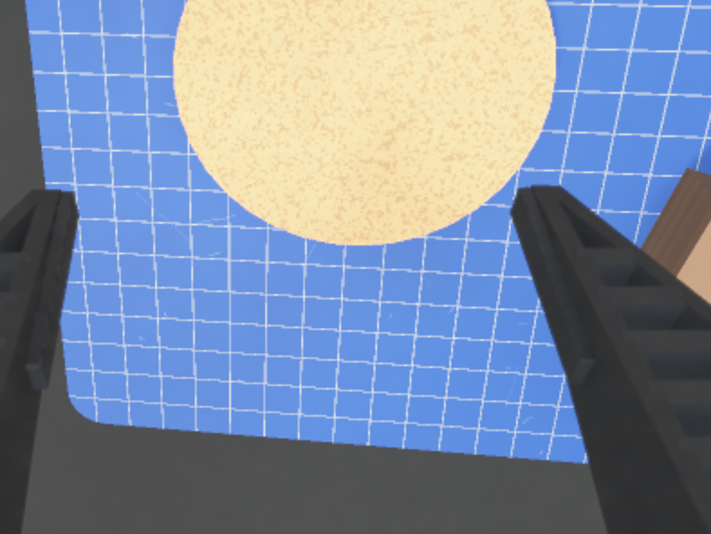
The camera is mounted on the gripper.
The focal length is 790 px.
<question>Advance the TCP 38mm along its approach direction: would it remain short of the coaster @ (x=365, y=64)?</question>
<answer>Yes.</answer>
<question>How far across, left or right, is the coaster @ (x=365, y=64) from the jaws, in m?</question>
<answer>0.024 to the right</answer>
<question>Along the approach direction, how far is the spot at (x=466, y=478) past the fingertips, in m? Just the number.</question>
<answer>0.024</answer>
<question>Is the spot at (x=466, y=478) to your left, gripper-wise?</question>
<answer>No.</answer>
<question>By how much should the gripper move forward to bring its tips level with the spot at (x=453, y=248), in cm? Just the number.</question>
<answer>5.6</answer>
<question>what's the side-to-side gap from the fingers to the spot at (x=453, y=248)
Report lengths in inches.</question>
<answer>2.1 to the right</answer>
